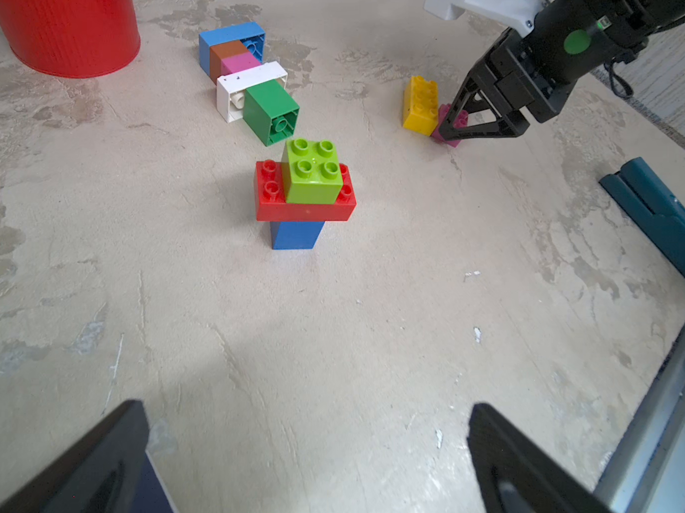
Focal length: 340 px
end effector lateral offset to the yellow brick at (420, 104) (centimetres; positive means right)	11.1
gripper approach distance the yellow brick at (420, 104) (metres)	0.306
